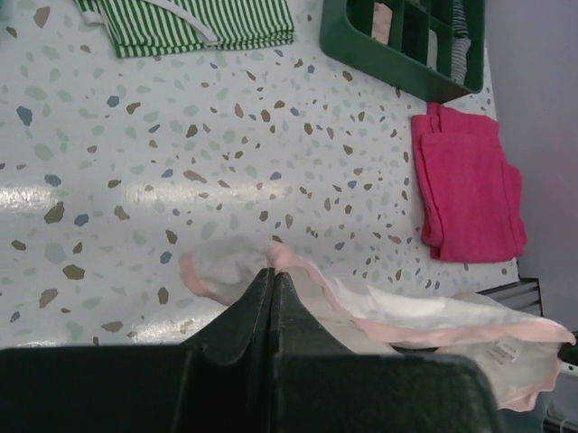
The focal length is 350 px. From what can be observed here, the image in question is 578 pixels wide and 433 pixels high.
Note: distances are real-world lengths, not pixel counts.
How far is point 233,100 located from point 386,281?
372mm

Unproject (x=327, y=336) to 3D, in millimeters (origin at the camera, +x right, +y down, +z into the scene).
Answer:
(7, 27, 81)

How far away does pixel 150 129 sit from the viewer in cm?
43.1

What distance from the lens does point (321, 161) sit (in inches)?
21.49

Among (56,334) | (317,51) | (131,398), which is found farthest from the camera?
(317,51)

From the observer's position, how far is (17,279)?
357mm

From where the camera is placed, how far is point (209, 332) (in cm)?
8.3

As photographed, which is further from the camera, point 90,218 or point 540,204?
point 540,204

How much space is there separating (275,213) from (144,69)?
0.816 feet

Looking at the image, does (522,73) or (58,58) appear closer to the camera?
(58,58)

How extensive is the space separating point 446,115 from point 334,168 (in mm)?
275

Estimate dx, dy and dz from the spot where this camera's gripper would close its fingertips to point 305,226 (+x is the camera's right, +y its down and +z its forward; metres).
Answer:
(0.024, -0.013, 0.374)

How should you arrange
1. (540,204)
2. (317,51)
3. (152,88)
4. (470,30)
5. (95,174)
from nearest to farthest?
(95,174), (152,88), (317,51), (470,30), (540,204)

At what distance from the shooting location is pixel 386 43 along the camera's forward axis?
22.86 inches

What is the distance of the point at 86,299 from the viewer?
383 mm

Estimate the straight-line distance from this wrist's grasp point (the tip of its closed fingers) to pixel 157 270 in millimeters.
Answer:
316

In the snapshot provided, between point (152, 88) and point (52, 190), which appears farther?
point (152, 88)

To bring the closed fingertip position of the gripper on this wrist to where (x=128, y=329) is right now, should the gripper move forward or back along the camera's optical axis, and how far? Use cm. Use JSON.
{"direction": "forward", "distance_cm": 25.1}

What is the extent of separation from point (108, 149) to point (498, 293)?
74.1 cm

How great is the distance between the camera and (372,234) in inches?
22.80

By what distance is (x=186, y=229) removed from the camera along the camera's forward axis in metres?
0.44

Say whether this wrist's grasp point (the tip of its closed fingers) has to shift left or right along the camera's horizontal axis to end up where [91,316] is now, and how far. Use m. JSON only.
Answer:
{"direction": "left", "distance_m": 0.216}

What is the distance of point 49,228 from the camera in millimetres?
373

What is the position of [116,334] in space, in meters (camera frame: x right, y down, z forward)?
(-0.201, 0.129, 0.393)

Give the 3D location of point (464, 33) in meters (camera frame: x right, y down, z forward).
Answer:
(0.316, -0.346, 0.648)

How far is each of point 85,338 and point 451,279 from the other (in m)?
0.59

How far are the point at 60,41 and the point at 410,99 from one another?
546 millimetres
